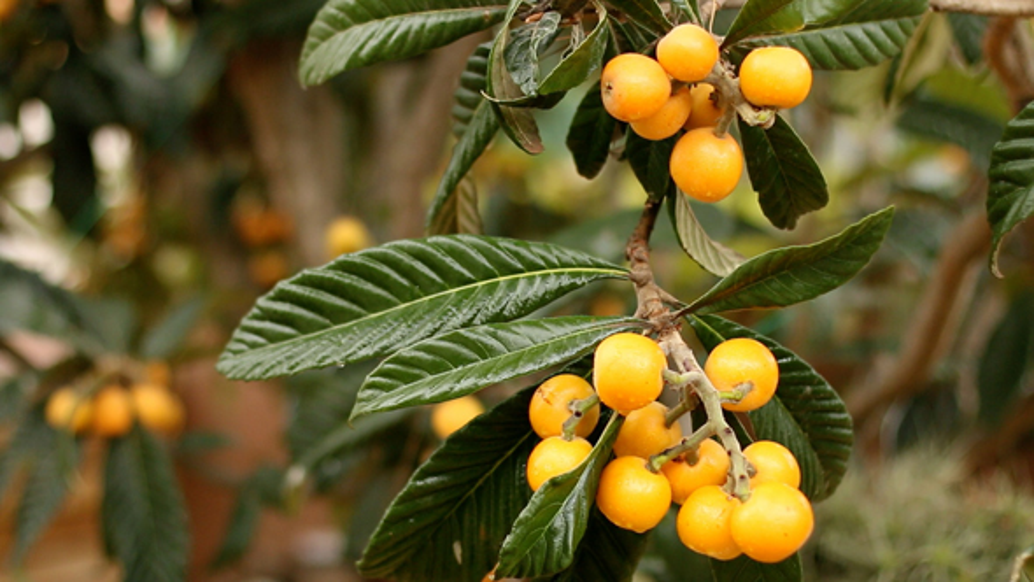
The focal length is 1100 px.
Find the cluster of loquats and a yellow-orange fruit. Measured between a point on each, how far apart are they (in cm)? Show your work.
Cluster of loquats: at (675, 456), depth ≈ 48.4 cm
Yellow-orange fruit: at (707, 165), depth ≈ 51.2 cm
Gap across the image ≈ 13.3 cm
Depth gap = 51.2 - 48.4 = 2.8 cm
Total distance = √(gap across the image² + depth gap²) = √(13.3² + 2.8²) = 13.6 cm
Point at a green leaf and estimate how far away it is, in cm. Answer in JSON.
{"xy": [400, 298], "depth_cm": 55.8}
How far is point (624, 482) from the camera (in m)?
0.477
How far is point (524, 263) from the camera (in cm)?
55.9
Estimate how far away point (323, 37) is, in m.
0.626
